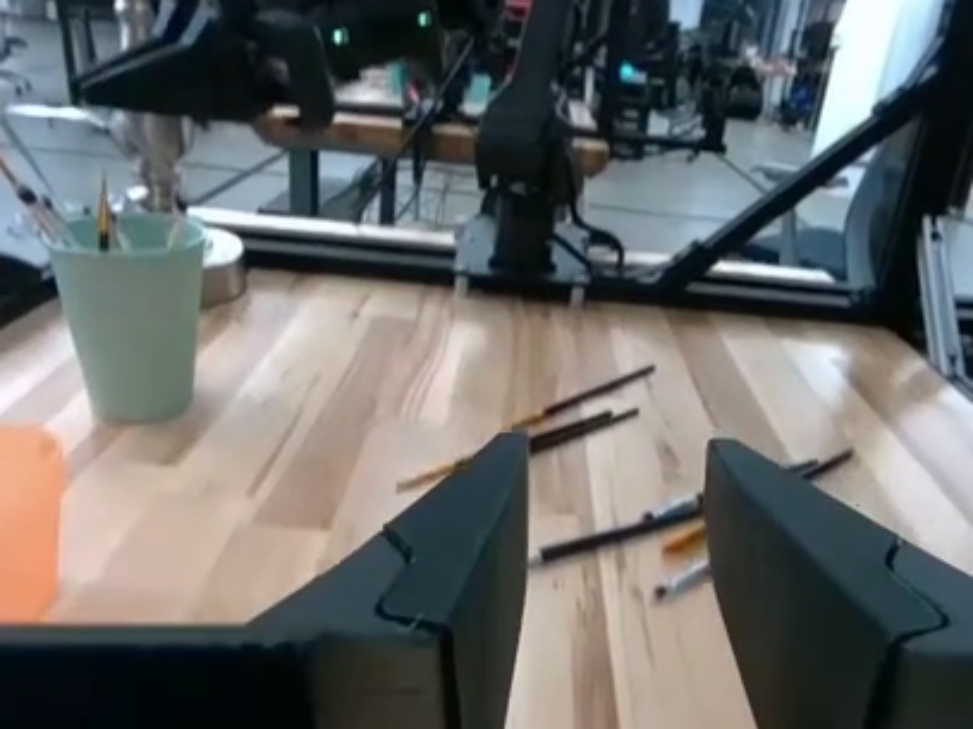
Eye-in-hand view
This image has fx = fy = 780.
### Estimate the straight-line distance from the gripper tips to the cup at column 127, row 292.
A) 219 millimeters
B) 1274 millimeters
C) 708 millimeters
D) 394 millimeters
D) 394 millimeters

